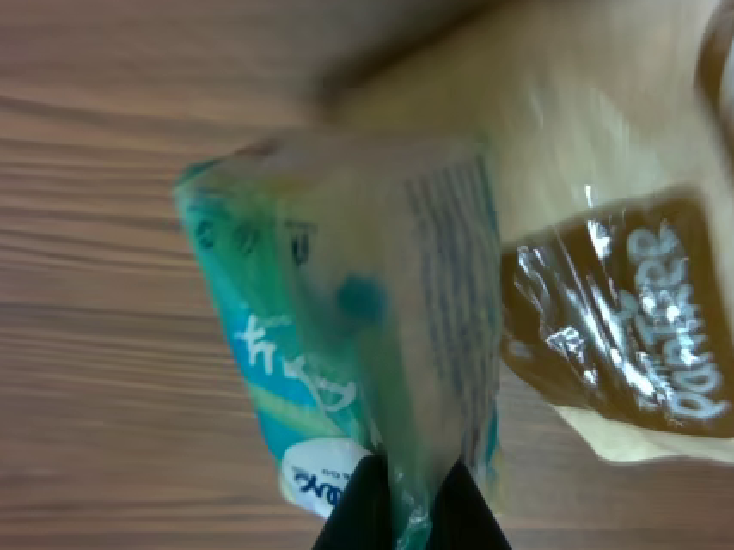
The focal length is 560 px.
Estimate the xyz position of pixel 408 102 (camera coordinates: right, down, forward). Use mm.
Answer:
(11, -43, 138)

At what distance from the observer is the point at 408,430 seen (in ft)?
0.252

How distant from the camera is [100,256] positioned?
0.611 ft

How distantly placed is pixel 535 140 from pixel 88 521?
26.3cm

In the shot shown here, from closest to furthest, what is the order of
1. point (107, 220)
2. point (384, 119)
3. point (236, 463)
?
point (384, 119) → point (107, 220) → point (236, 463)

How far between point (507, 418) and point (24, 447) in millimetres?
199

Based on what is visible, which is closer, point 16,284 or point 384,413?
point 384,413

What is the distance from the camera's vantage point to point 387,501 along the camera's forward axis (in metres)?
0.074

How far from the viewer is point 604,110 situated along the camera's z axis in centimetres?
11.7

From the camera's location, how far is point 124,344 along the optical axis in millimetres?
205

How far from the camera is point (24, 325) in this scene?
0.208m

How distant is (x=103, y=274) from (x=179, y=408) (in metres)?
0.059

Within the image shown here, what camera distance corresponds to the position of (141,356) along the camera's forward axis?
0.206m

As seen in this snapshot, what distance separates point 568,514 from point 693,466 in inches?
2.06

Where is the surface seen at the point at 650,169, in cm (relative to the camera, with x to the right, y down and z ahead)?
(6.2, -2.3, 11.5)

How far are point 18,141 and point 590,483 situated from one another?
0.725 feet

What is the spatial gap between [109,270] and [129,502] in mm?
123

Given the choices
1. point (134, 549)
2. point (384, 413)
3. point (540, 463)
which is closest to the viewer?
point (384, 413)

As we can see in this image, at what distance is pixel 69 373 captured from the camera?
0.217 metres

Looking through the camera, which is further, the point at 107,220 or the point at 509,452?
the point at 509,452

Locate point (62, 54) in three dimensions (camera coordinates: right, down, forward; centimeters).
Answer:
(-7.8, -5.7, 15.4)

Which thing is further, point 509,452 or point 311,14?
point 509,452

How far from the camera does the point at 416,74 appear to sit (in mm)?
137
